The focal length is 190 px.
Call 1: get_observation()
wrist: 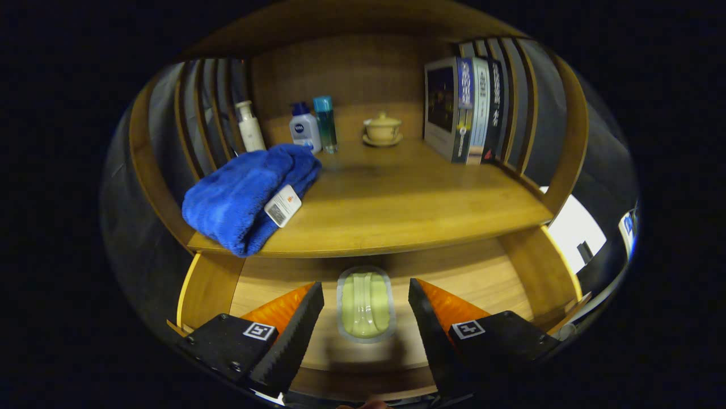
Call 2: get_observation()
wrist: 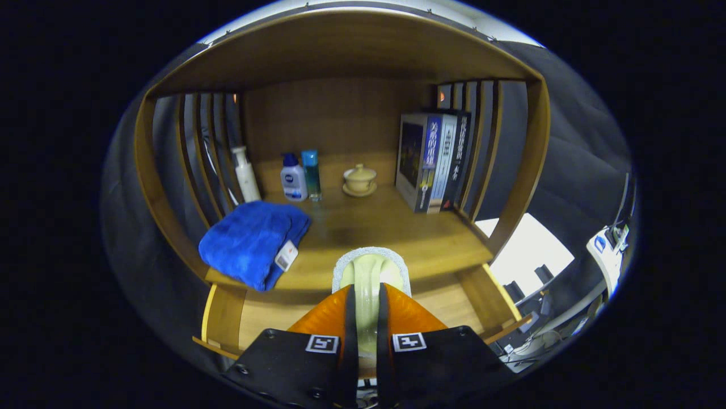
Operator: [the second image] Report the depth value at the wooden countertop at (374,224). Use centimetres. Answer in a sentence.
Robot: From the lens, the wooden countertop at (374,224) is about 39 centimetres away.
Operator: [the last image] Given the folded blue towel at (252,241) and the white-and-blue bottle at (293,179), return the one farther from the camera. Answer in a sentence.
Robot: Of the two, the folded blue towel at (252,241) and the white-and-blue bottle at (293,179), the farther is the white-and-blue bottle.
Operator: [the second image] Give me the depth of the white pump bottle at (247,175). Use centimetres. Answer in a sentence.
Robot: The depth of the white pump bottle at (247,175) is 38 centimetres.
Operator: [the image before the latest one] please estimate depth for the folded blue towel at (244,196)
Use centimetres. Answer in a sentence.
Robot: The camera sees the folded blue towel at (244,196) at a depth of 15 centimetres.
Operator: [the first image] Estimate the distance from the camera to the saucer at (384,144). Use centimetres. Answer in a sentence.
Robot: The distance from the camera to the saucer at (384,144) comes out to 37 centimetres.
